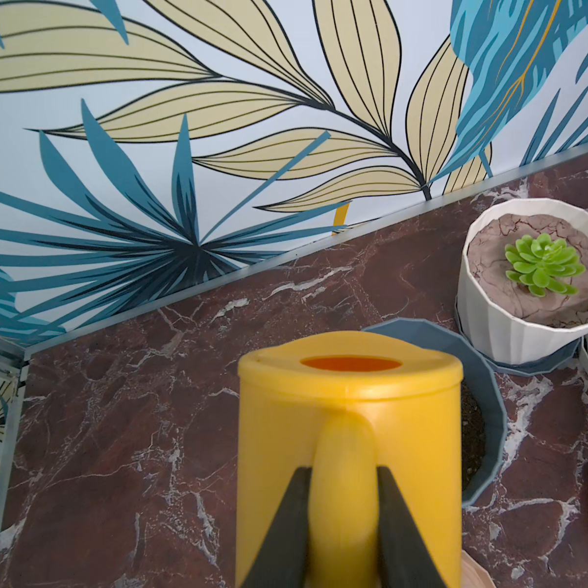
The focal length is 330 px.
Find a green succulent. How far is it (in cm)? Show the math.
Pixel: (542, 260)
Edge pixels: (513, 266), (581, 264)
Apparent size = √((581 − 513)² + (266 − 264)²) = 68 px
Physical size ≈ 6.2 cm
Distance = focal length × physical size / apparent size = 330 × 6.2 / 68 = 30.1 cm
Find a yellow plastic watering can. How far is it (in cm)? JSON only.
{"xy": [349, 464], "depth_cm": 7.8}
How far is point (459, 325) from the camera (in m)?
0.395
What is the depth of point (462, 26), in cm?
34.8
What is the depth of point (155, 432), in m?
0.381
